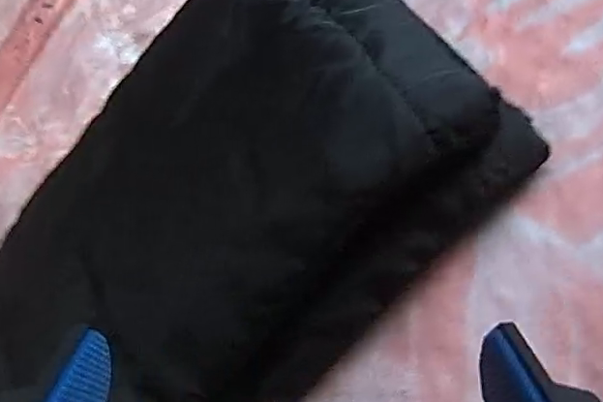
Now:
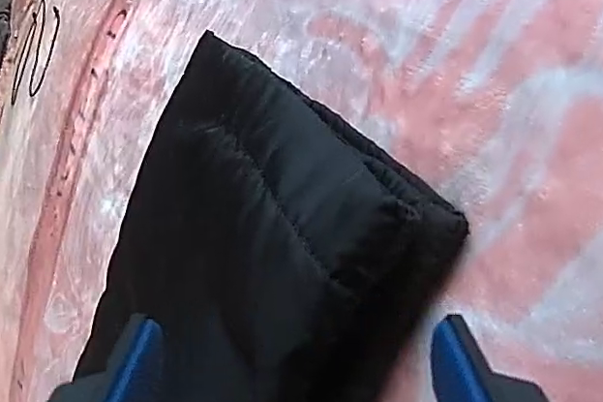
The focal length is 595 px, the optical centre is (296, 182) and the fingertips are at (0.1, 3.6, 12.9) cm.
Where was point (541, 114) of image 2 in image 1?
out of view
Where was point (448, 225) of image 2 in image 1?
[535, 146]
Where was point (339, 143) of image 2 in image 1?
[439, 49]
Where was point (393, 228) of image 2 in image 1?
[488, 129]
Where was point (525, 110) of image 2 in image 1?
out of view
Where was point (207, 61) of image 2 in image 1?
out of view
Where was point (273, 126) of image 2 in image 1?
[369, 13]
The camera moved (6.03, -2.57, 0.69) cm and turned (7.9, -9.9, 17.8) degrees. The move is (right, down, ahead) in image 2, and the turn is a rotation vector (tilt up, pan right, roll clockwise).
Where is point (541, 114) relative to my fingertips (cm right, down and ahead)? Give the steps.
Same point in image 1: out of view, so can't triangulate
Depth: about 14.3 cm
Right of the camera: about 6.3 cm
Down from the camera: about -1.7 cm
Offset = (right, down, depth) - fingertips = (6.3, -1.7, 14.3) - (0.1, 3.6, 12.9) = (6.2, -5.3, 1.4) cm
If I closed now, would that point be between the fingertips? no
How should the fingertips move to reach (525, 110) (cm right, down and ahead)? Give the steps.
Same point in image 1: out of view, so can't triangulate
Depth: about 14.8 cm
Right of the camera: about 6.0 cm
Down from the camera: about -1.9 cm
Offset = (right, down, depth) - fingertips = (6.0, -1.9, 14.8) - (0.1, 3.6, 12.9) = (5.9, -5.5, 1.9) cm
If I closed now, would that point be between the fingertips? no
